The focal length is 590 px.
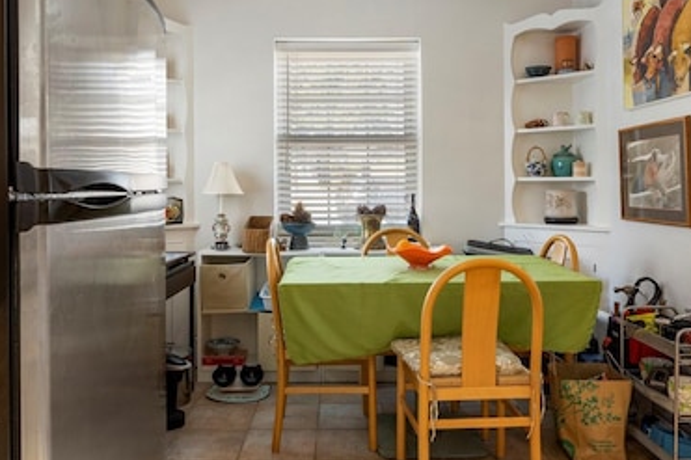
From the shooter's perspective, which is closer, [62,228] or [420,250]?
[62,228]

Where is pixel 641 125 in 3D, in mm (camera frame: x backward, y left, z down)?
(-2999, -1534, -546)

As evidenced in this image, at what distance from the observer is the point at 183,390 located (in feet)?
10.9

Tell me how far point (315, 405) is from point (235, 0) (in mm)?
2613

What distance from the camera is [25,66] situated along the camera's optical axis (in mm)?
1179

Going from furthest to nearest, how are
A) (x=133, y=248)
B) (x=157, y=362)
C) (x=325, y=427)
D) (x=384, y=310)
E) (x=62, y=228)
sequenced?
1. (x=325, y=427)
2. (x=384, y=310)
3. (x=157, y=362)
4. (x=133, y=248)
5. (x=62, y=228)

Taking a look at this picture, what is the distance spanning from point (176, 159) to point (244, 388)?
1.53m

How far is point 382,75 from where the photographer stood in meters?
3.99

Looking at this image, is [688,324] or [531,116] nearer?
[688,324]

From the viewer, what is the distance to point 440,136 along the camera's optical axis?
397 centimetres

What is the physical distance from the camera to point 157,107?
6.15 ft

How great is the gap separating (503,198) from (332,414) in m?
1.83

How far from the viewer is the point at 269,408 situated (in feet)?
10.9

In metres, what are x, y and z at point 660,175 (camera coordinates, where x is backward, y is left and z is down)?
(-2.86, -1.54, -0.27)

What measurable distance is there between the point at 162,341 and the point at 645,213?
2.42 meters

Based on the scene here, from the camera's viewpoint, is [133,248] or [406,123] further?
[406,123]

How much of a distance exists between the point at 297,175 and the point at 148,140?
2282 mm

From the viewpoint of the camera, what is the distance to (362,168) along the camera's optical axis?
4.06 m

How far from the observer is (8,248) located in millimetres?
1197

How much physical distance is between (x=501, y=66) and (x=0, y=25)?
3356 millimetres

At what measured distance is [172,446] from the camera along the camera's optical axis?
2855 mm

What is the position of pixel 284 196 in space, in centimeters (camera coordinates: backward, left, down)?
(-405, 42, -24)

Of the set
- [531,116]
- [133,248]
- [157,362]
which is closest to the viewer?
[133,248]
